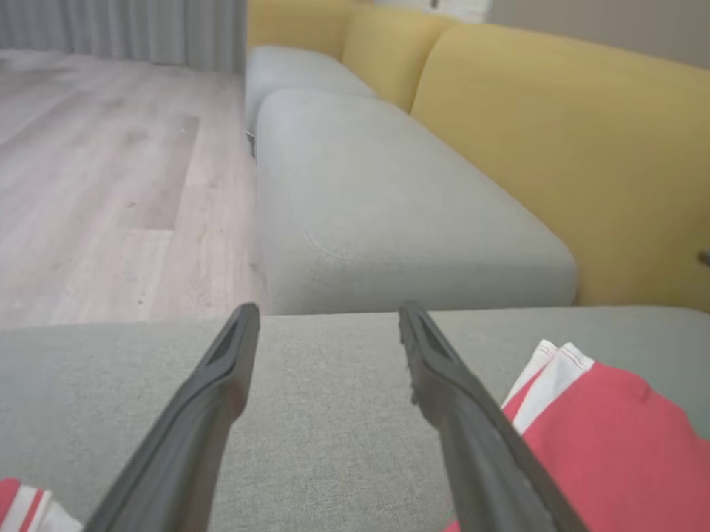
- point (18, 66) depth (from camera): 220 cm
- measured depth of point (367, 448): 27 cm
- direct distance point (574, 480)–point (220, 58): 369 cm
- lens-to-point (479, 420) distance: 7 cm
